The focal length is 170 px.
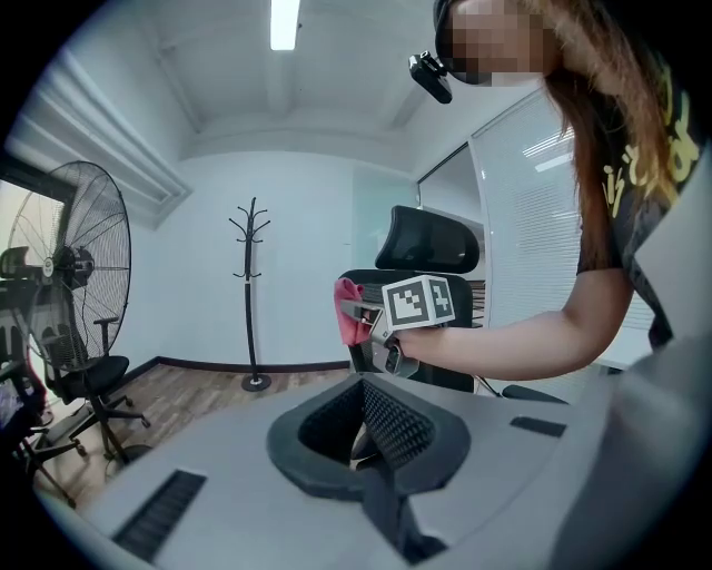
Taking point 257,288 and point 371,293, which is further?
point 257,288

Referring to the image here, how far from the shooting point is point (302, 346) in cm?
165.2

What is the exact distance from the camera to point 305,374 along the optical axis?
162.8 cm

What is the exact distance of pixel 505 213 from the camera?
36.71 inches

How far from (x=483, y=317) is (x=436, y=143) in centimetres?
194.5

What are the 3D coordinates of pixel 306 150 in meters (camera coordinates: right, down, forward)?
(-0.592, -1.587, 1.624)

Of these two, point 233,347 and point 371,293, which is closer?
point 371,293

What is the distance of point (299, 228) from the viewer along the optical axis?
63.11 inches

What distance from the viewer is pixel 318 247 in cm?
165.6

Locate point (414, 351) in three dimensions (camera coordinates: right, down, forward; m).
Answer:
(0.089, 0.102, 0.241)

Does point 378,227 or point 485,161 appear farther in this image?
point 378,227

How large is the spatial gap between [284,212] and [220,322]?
1313 millimetres

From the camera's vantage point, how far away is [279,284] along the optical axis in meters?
1.573

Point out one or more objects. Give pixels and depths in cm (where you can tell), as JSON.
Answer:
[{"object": "chair", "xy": [428, 251], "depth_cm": 48.1}, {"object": "coat stand", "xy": [248, 296], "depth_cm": 135.6}, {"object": "red cloth", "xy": [346, 330]}]

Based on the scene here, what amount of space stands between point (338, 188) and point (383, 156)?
849 mm

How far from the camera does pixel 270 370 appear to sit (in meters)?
1.573

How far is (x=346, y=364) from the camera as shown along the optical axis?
1766 mm

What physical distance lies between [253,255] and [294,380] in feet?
4.316
